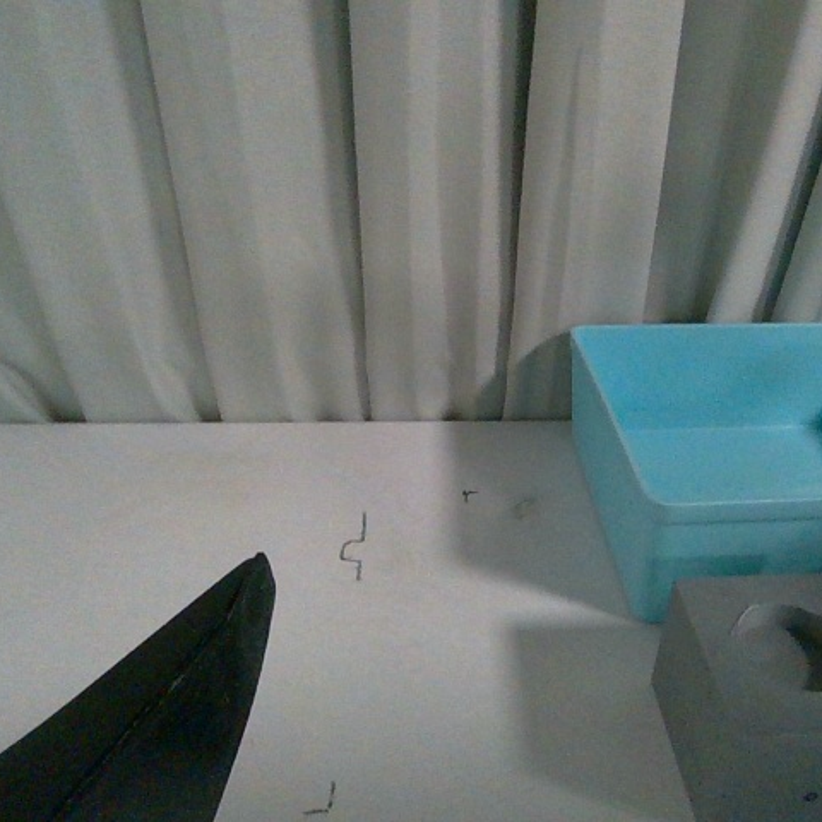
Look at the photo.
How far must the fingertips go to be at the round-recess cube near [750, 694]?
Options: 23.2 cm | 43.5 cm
23.2 cm
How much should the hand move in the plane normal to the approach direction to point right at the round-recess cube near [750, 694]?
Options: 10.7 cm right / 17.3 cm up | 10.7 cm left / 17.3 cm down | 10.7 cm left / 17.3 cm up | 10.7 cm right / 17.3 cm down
10.7 cm right / 17.3 cm down
